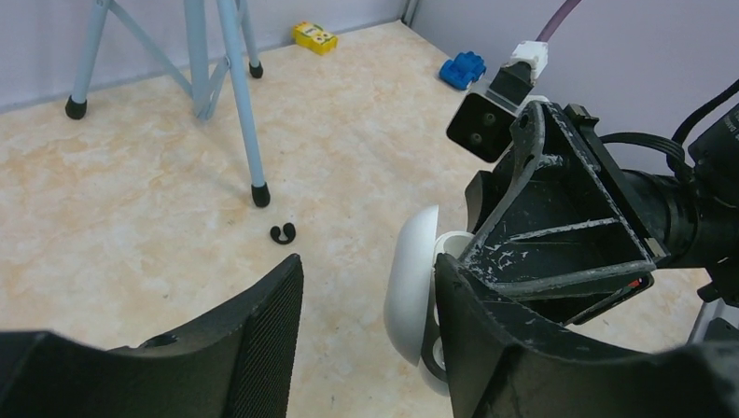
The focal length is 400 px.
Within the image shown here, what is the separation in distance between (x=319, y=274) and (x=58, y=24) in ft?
1.352

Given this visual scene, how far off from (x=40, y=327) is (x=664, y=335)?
2.120 feet

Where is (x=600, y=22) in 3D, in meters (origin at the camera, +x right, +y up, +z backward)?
(0.367, 0.296, -0.636)

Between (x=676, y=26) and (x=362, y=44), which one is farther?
(x=362, y=44)

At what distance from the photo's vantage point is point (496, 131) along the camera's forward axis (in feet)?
0.864

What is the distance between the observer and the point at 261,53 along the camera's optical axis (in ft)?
2.120

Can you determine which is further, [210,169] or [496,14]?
[496,14]

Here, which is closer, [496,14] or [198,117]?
[198,117]

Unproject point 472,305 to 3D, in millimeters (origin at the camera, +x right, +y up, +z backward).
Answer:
(25, -23, -97)

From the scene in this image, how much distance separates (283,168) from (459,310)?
419mm

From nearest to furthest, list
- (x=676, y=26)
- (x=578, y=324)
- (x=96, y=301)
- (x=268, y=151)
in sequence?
(x=578, y=324), (x=96, y=301), (x=268, y=151), (x=676, y=26)

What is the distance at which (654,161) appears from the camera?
2.130 feet

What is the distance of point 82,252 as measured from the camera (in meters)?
0.373

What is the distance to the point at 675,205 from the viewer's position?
0.209m

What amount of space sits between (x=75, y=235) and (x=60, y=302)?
70mm

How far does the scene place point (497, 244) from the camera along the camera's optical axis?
0.521 ft

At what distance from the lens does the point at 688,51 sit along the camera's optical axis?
57.5cm

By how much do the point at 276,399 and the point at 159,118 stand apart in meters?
0.492

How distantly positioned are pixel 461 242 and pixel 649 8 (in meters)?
0.637

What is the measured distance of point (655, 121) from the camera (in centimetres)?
63.9

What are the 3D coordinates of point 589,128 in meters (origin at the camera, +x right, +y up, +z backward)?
(0.114, 0.042, -0.207)

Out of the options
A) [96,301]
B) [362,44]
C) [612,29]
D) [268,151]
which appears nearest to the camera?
[96,301]

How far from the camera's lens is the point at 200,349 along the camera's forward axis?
2.47 inches
